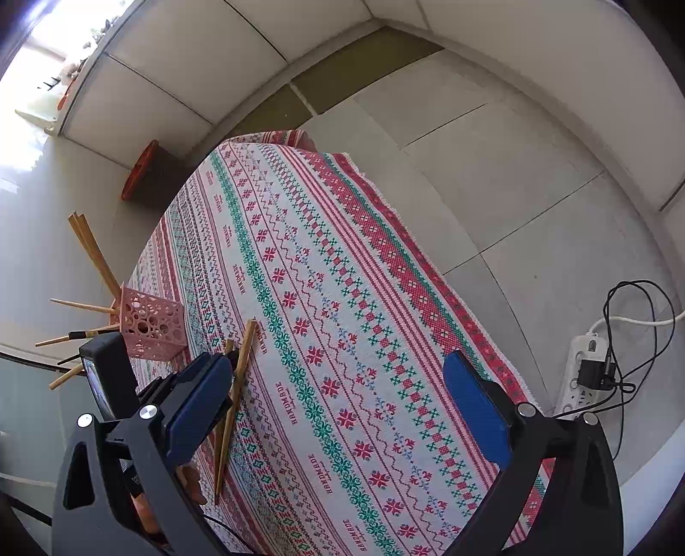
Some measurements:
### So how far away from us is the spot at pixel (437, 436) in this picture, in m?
0.150 metres

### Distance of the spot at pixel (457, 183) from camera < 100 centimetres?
yes

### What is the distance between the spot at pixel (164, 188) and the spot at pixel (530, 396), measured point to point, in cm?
110.4 centimetres

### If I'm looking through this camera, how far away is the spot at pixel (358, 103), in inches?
25.2 inches

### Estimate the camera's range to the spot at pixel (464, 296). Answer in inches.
16.0 inches

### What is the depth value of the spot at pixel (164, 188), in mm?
781 millimetres

